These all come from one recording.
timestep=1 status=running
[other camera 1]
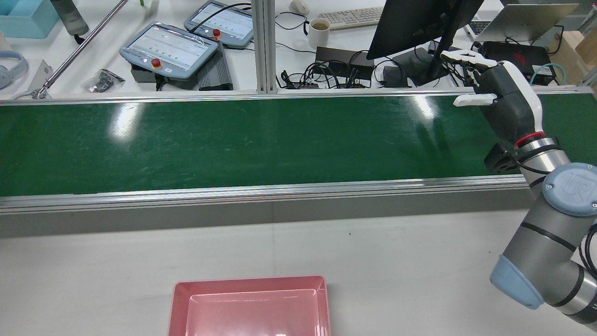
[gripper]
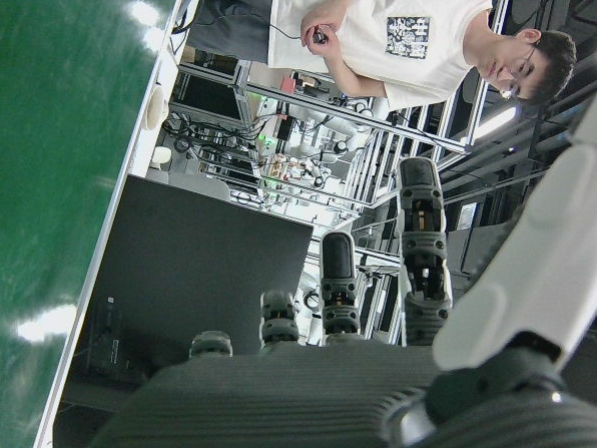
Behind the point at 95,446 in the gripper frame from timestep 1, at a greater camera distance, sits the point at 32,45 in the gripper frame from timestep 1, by 6 centimeters.
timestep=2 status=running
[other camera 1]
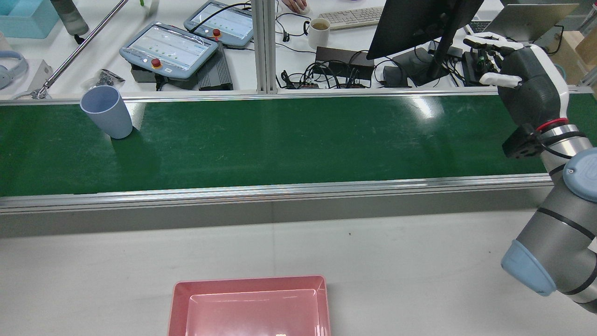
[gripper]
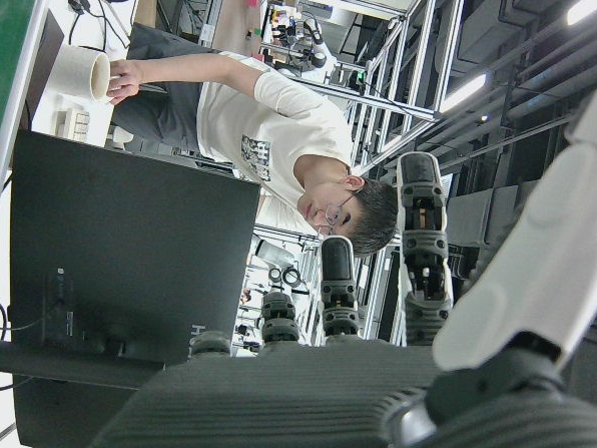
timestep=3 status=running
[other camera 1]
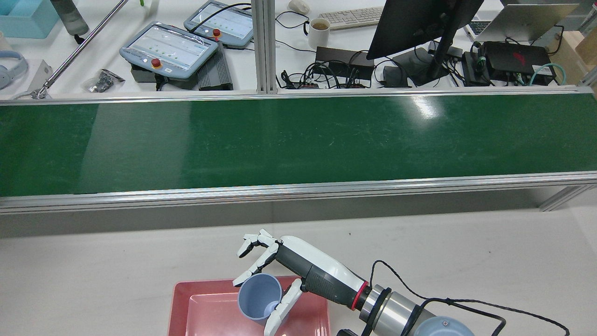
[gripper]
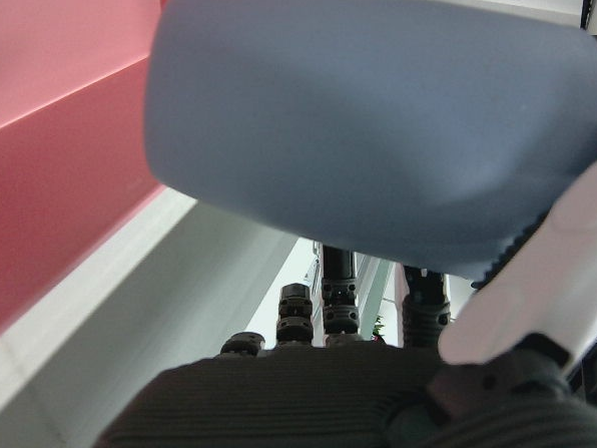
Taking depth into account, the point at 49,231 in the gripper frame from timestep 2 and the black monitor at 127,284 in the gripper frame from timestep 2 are 12 centimeters apart.
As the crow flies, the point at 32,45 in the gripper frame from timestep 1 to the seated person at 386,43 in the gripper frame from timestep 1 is 140 centimeters.
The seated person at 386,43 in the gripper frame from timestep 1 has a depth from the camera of 142 centimeters.
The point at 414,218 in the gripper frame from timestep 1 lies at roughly 19 centimeters from the camera.
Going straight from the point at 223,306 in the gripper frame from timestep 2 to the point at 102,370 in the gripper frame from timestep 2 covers 17 centimeters.
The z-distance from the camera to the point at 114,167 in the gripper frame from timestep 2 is 59 centimeters.
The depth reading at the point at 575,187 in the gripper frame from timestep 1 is 8 centimeters.
